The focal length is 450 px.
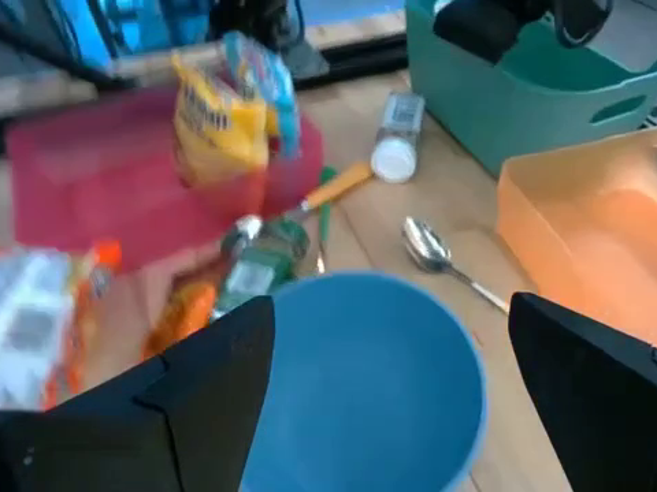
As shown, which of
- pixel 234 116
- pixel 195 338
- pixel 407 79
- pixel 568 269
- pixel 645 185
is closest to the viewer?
pixel 195 338

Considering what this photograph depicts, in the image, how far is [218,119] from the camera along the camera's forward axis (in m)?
0.364

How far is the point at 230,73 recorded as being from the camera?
17.30 inches

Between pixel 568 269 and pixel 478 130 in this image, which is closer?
pixel 568 269

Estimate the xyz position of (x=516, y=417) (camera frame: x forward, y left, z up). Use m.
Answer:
(0.292, -0.127, -0.116)

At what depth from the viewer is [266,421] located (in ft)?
0.909

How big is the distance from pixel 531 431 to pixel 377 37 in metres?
0.568

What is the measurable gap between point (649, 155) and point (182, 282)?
44.1 cm

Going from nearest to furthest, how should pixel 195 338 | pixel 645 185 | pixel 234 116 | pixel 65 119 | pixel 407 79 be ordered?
pixel 195 338 < pixel 234 116 < pixel 645 185 < pixel 65 119 < pixel 407 79

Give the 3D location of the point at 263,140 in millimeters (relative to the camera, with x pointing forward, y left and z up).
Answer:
(378, 54, 89)

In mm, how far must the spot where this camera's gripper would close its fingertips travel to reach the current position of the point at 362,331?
199

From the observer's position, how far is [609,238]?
0.386m

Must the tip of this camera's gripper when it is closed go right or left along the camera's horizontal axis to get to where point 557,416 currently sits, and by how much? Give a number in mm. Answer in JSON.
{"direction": "right", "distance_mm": 30}

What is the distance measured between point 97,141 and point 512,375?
1.530ft

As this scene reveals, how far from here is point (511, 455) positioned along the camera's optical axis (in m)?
0.276

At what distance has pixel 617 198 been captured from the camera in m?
0.416

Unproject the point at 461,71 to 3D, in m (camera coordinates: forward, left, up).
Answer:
(0.435, -0.134, 0.175)

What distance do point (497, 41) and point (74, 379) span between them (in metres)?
0.400

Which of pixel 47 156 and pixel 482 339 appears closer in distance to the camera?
pixel 482 339

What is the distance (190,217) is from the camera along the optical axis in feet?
1.260

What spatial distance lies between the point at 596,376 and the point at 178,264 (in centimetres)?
37.1

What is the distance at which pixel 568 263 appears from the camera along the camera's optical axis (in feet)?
1.016

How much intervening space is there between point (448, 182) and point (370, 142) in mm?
106

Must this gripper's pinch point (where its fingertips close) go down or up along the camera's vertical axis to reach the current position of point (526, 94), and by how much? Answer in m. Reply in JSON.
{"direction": "up", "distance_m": 0.146}

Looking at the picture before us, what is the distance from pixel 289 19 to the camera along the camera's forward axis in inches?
22.09

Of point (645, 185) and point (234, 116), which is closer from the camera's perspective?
point (234, 116)

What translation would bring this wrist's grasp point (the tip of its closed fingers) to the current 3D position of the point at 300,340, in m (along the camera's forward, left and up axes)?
(0.188, 0.036, -0.045)
